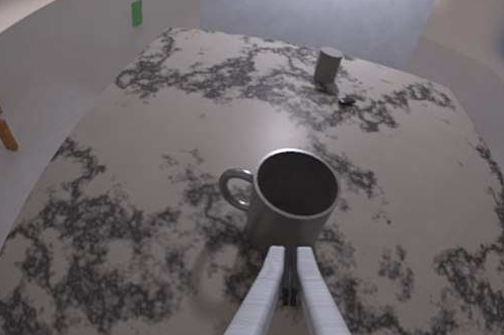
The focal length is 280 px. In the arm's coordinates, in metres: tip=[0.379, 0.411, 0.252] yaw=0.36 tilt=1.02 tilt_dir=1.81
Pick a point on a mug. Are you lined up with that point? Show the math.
Mug: at (289, 192)
Going straight down, the gripper lands at: (256, 320)
Error right in the picture ≈ 0.024 m
Error up in the picture ≈ 0.150 m
Picture right, in the arm's axes = (cos(yaw), sin(yaw)) = (cos(0.36), sin(0.36)) = (0.936, 0.352)
Picture up, in the arm's axes = (-sin(yaw), cos(yaw)) = (-0.352, 0.936)
Move = error right × picture right + error up × picture up = 0.024 × (0.936, 0.352) + 0.150 × (-0.352, 0.936) = (-0.030, 0.149) m
New position = tip + move = (0.379, 0.411) + (-0.030, 0.149) = (0.349, 0.560) m
Length of the move = √((-0.030)² + 0.149²) = 0.152 m
Lined up (within 0.02 m)? 0.152 ≥ 0.02, so no
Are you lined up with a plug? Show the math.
Plug: at (346, 101)
Going straight down, the gripper lands at: (256, 320)
Error right in the picture ≈ 0.132 m
Error up in the picture ≈ 0.399 m
Picture right, in the arm's axes = (cos(yaw), sin(yaw)) = (cos(0.36), sin(0.36)) = (0.936, 0.352)
Picture up, in the arm's axes = (-sin(yaw), cos(yaw)) = (-0.352, 0.936)
Move = error right × picture right + error up × picture up = 0.132 × (0.936, 0.352) + 0.399 × (-0.352, 0.936) = (-0.017, 0.420) m
New position = tip + move = (0.379, 0.411) + (-0.017, 0.420) = (0.362, 0.831) m
Length of the move = √((-0.017)² + 0.420²) = 0.420 m
Lined up (within 0.02 m)? 0.420 ≥ 0.02, so no
